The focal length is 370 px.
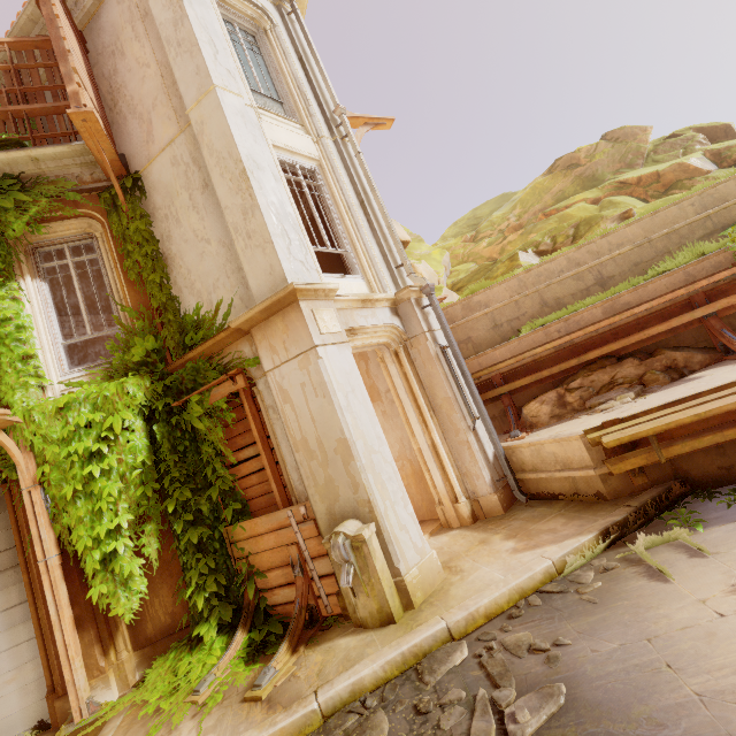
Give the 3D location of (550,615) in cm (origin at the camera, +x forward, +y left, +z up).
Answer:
(383, -190, -258)

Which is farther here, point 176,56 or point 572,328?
point 572,328

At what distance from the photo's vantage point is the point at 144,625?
19.4ft

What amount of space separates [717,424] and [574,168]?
19.6m

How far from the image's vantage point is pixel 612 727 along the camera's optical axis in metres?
2.51

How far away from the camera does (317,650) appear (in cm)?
452

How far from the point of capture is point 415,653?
386cm

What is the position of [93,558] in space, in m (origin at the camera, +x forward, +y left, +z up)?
(5.48, 4.08, -2.83)

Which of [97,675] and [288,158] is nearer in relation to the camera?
[97,675]

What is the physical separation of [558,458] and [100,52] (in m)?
11.9

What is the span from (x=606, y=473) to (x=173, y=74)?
9.99 m

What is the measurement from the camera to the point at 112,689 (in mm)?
5336

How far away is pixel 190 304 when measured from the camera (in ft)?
21.6

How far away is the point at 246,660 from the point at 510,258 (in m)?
13.4

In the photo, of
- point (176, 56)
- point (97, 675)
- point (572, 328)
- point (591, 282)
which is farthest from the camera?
point (591, 282)

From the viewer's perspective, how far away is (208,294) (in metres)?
6.39

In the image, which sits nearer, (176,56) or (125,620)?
(125,620)

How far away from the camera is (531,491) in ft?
22.0

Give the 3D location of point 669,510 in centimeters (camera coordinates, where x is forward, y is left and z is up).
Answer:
(488, -400, -188)

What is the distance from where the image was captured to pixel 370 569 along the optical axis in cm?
454

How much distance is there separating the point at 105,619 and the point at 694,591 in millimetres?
7627

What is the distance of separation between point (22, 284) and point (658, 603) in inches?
397

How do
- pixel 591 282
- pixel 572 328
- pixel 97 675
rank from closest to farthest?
pixel 97 675, pixel 572 328, pixel 591 282
